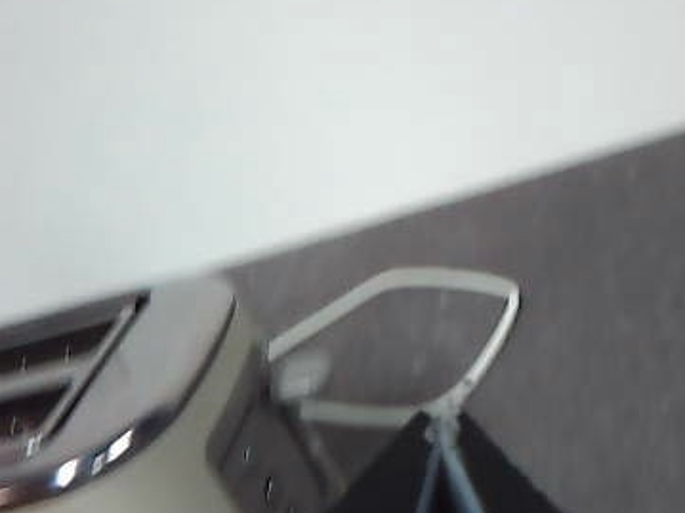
**Question:** Would the toaster located at (42, 456) remain out ahead of the end effector after it moves 370 millimetres forward?
**Answer:** No

**Question:** In the wrist cam, what up/down offset separates the end effector's pointing axis from the toaster located at (42, 456)? Tell me briefly.
**Answer:** That's 111 millimetres down, gripper frame.

**Question:** how much do we shift the wrist sideways to center the fingers on the toaster located at (42, 456)
Tell me briefly.
**Answer:** I'd say 152 millimetres left.

